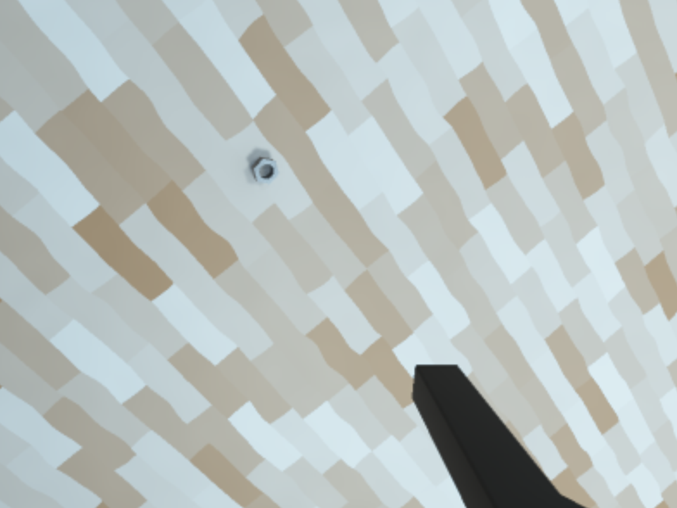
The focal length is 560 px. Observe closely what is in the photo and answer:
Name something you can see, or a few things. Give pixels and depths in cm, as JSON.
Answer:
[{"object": "nut", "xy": [268, 177], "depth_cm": 30.3}]

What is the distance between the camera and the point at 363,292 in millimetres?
360

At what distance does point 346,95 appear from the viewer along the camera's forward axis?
1.015 feet

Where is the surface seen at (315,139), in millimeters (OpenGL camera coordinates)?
(-15, 65, -311)

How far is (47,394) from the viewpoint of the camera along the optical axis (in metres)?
0.300

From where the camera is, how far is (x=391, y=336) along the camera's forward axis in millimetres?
380

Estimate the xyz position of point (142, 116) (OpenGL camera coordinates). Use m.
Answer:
(-0.101, 0.070, -0.269)

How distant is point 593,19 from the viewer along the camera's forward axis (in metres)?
0.356

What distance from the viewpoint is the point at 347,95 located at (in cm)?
31.0

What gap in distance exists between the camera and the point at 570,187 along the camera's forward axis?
1.295 feet

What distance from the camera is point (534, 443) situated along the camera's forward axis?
47.1 cm
